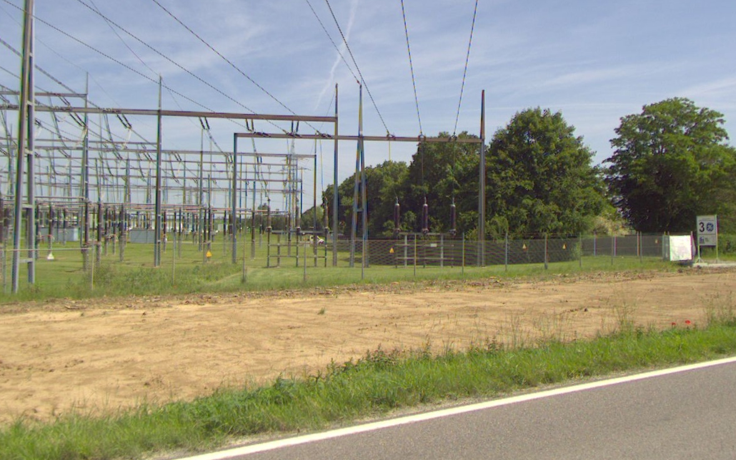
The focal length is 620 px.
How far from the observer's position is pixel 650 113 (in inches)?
2304

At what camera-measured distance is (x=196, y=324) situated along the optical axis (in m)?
12.7

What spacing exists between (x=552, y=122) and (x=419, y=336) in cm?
4713

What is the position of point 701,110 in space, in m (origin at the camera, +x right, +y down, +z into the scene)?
(29.94, -10.39, 58.18)

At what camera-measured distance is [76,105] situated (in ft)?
193

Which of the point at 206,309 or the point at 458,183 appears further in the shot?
the point at 458,183

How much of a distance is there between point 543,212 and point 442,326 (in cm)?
4108

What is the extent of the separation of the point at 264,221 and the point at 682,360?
120ft

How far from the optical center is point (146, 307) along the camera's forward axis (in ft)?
53.4

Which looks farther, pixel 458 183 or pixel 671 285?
pixel 458 183

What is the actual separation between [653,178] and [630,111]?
6553 millimetres

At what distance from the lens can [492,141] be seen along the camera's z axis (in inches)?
2234

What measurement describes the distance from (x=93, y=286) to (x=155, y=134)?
43361 millimetres

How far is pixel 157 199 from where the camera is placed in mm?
61305

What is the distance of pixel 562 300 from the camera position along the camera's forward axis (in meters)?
17.8

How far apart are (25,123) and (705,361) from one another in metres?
30.0

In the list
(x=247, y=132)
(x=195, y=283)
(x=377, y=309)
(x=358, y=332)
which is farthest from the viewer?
(x=247, y=132)

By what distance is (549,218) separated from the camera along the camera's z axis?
51416 mm

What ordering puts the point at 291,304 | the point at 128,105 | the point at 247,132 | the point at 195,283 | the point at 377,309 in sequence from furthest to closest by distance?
the point at 128,105 → the point at 247,132 → the point at 195,283 → the point at 291,304 → the point at 377,309

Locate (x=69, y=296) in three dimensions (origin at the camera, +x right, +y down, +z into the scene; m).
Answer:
(-9.12, 1.97, 18.13)

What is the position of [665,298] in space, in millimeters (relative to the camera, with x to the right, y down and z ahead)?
(8353, 1840, 18242)

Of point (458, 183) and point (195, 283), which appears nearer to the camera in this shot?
point (195, 283)

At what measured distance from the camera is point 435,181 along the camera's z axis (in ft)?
245
